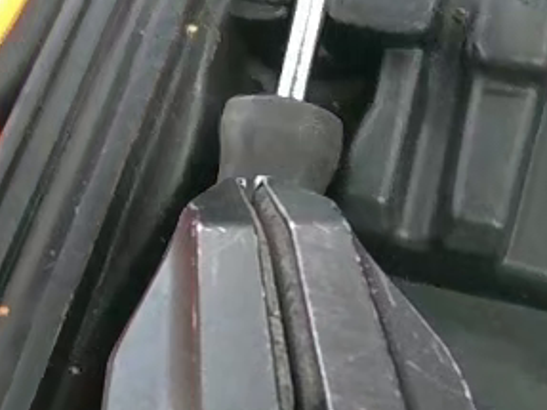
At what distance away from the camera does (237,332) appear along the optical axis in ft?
0.211

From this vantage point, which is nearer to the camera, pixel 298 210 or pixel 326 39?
pixel 298 210

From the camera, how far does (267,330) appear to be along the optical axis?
6.5 cm

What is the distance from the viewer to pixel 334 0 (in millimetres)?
117

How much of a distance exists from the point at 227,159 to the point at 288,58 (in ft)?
0.074

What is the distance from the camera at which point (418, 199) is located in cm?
10.8

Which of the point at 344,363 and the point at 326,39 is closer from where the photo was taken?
the point at 344,363

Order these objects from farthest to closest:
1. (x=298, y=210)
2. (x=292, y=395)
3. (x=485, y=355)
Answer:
(x=485, y=355), (x=298, y=210), (x=292, y=395)

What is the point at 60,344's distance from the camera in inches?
3.50

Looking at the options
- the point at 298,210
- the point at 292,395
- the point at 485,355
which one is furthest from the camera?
the point at 485,355

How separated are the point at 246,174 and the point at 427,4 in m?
0.039

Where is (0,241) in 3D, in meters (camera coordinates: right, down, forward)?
(-0.035, 0.005, 0.094)

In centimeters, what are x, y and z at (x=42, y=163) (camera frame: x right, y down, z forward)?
(-3.1, -0.6, 9.8)

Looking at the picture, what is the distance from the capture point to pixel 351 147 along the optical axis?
0.112 metres

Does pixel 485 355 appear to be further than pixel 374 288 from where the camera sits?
Yes

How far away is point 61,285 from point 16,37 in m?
0.043

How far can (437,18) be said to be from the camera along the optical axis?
0.115 m

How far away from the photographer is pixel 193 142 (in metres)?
0.108

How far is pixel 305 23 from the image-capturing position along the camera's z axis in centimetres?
11.7

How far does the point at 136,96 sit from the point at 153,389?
54mm

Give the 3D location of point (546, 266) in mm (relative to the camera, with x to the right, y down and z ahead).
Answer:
(36, 8, 106)

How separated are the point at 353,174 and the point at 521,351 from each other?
33mm

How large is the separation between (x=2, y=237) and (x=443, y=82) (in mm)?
67
